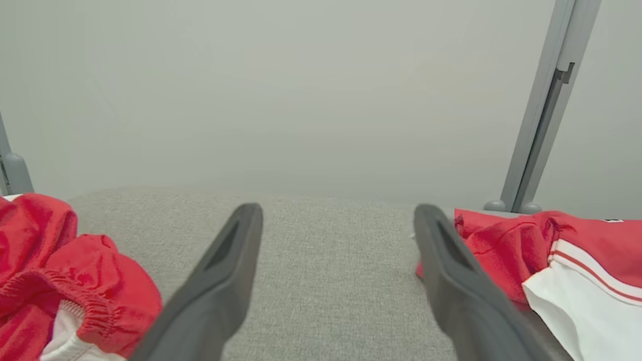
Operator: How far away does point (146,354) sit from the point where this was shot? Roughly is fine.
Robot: 66 mm
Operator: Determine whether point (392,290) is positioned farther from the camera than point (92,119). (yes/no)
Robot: No
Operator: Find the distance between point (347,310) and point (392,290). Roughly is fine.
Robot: 42 mm
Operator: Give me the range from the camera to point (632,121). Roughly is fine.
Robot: 649 mm
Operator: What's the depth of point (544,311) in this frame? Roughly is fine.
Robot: 263 mm
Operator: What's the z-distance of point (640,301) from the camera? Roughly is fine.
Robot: 271 mm
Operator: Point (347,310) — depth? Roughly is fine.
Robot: 286 mm
